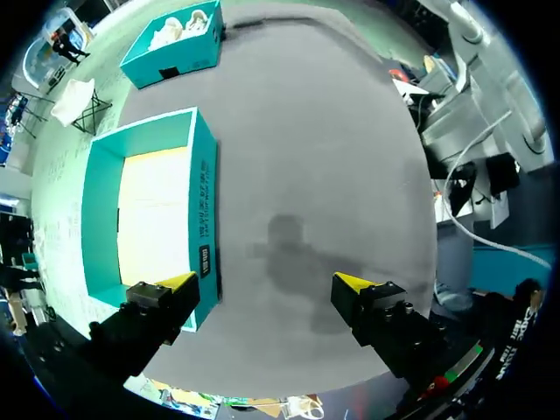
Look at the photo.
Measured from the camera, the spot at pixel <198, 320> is 0.24 meters away.
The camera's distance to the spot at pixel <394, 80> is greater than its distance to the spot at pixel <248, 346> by 0.35 meters.
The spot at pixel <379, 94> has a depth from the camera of 0.44 meters.
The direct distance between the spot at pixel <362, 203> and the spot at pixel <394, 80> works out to 0.95 meters.
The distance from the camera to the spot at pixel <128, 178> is 0.38 meters.
